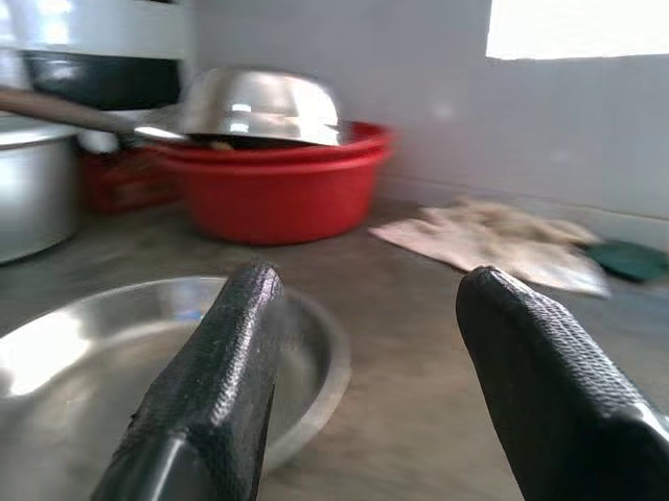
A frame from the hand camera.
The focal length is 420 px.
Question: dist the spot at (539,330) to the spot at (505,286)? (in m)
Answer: 0.016m

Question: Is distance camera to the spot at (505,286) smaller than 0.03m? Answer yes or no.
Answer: No

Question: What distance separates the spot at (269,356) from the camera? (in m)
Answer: 0.077m

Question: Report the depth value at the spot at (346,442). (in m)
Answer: 0.202m

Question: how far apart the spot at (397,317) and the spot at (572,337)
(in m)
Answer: 0.250m

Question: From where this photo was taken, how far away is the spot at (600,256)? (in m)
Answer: 0.415m

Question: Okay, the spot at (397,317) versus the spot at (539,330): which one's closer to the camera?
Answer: The spot at (539,330)

